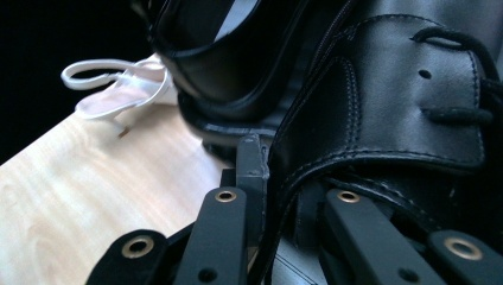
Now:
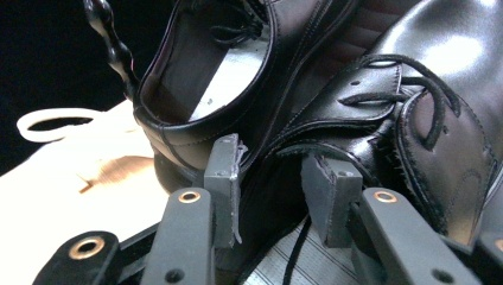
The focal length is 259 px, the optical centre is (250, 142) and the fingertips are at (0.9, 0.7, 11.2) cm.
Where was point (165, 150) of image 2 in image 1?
[181, 79]
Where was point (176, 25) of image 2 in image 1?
out of view
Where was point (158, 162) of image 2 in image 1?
[181, 102]
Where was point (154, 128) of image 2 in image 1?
[170, 57]
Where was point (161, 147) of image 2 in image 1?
[179, 78]
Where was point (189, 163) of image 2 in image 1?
[201, 89]
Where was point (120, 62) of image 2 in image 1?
[139, 2]
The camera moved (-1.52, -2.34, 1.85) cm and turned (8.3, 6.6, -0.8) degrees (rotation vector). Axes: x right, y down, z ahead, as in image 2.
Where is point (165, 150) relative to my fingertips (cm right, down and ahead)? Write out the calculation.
Same point in image 1: (181, 79)
Lens distortion: small
With the camera's turn undone = (181, 79) rotated by (-8.3, -6.6, 0.8) degrees = (151, 115)
Shift in y = 115 - 150 = -35 px
Pixels from centre = 115 - 142 = -27 px
Depth = (focal length * move down - pixels from centre * move ahead) / shift = (259 * (-2.34) - (-27) * 1.85) / (-35) = (-606.06 - (-49.95)) / (-35) = -556.11 / (-35) = 15.9 cm
Right of the camera = (x - centre x) * depth / focal length = (165 - 250) * 15.9 / 259 = -5.2 cm
Down from the camera = (y - centre y) * depth / focal length = (150 - 142) * 15.9 / 259 = 0.5 cm
From the fingertips = (right, down, depth) - fingertips = (-5.2, 0.5, 15.9) - (0.9, 0.7, 11.2) = (-6.1, -0.2, 4.7) cm
Between the fingers? no
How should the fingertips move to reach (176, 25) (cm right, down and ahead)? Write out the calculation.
Same point in image 1: out of view, so can't triangulate
Estimated depth ~ 17.7 cm
Right of the camera = (x - centre x) * depth / focal length = (176 - 250) * 17.7 / 259 = -5.1 cm
Down from the camera = (y - centre y) * depth / focal length = (25 - 142) * 17.7 / 259 = -8.0 cm
From the fingertips = (right, down, depth) - fingertips = (-5.1, -8.0, 17.7) - (0.9, 0.7, 11.2) = (-6.0, -8.7, 6.5) cm
Between the fingers? no
